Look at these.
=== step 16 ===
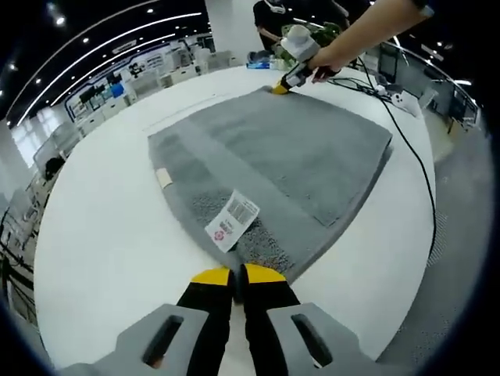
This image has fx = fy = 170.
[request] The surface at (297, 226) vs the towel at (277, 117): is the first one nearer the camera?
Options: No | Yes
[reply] Yes
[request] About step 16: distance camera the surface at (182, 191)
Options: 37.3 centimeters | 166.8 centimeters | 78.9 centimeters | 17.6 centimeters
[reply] 17.6 centimeters
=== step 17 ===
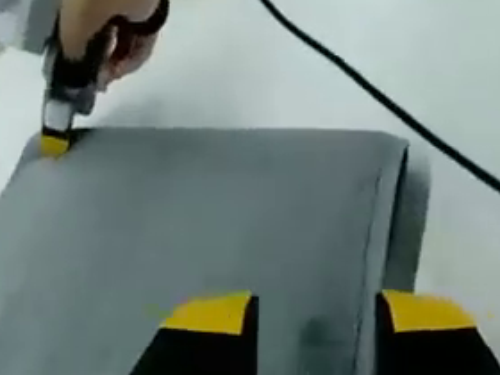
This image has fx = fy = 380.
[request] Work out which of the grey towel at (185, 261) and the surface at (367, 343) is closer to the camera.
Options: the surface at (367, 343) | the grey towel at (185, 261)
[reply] the surface at (367, 343)
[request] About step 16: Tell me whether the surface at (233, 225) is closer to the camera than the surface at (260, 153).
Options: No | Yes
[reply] Yes
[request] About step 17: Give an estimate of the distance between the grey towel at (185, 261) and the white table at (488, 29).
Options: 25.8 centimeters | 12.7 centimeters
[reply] 25.8 centimeters
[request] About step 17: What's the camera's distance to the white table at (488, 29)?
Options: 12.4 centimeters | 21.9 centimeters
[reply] 21.9 centimeters
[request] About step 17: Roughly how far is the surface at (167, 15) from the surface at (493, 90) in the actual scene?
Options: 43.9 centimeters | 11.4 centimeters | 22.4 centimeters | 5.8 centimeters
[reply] 22.4 centimeters
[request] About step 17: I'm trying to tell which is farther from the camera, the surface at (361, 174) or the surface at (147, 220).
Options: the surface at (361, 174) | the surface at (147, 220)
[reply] the surface at (147, 220)
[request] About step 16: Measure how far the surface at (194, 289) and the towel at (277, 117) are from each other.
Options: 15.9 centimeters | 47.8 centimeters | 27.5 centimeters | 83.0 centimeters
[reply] 27.5 centimeters
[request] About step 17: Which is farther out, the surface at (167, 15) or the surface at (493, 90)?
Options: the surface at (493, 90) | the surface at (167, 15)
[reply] the surface at (167, 15)
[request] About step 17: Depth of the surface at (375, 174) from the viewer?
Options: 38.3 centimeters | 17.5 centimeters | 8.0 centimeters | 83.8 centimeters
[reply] 17.5 centimeters
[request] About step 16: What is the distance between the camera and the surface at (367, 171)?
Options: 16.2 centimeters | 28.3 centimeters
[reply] 16.2 centimeters
